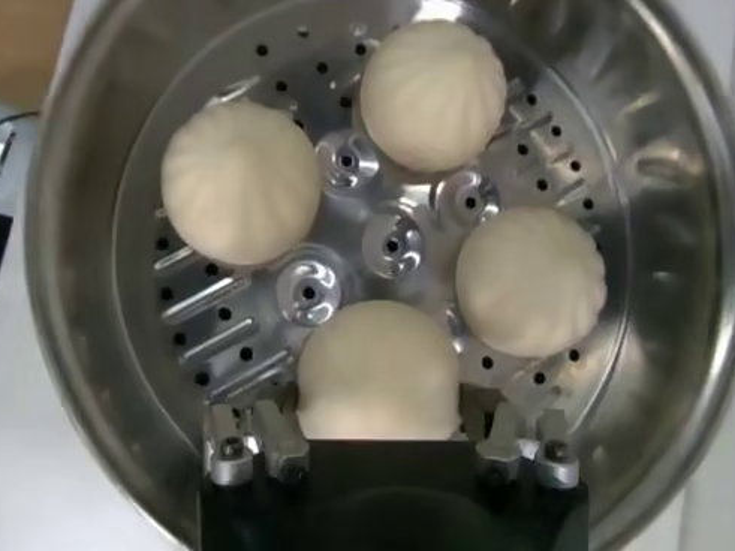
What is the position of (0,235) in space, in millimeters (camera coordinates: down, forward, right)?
(-68, 828, -629)

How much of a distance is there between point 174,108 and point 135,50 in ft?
0.143

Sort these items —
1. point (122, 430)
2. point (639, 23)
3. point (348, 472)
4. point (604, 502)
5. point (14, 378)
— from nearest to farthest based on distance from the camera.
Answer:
point (348, 472) → point (122, 430) → point (604, 502) → point (639, 23) → point (14, 378)

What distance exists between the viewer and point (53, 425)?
354 millimetres

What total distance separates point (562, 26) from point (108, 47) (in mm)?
216

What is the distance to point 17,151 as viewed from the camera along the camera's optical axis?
87.5cm

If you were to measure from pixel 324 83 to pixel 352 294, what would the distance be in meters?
0.114

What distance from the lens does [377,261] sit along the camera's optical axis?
0.260 m

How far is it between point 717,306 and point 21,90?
4.493 feet

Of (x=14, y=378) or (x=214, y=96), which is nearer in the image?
(x=214, y=96)

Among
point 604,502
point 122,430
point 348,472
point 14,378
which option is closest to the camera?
point 348,472

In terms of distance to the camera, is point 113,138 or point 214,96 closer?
point 113,138

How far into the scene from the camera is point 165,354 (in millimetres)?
235

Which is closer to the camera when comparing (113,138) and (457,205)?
(113,138)

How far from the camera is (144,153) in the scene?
9.23 inches

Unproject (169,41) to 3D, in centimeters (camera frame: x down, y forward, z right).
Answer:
(-10.6, 22.1, -8.9)

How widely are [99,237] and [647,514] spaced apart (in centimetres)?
25.1

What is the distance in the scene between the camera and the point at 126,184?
22.8 centimetres

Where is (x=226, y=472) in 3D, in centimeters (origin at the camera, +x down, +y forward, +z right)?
(5.5, 13.8, -4.0)

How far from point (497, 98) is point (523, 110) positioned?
0.143ft

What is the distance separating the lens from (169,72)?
235 millimetres

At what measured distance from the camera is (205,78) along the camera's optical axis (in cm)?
25.1

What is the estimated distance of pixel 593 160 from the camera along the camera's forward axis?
0.274 meters
